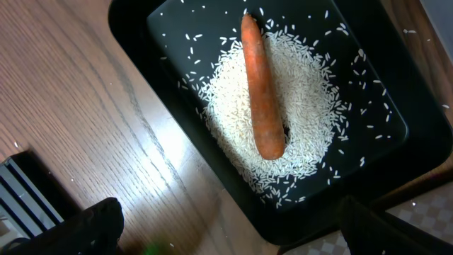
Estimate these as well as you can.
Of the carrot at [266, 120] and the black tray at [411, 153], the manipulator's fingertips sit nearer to the carrot.
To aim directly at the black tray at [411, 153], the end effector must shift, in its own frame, down.
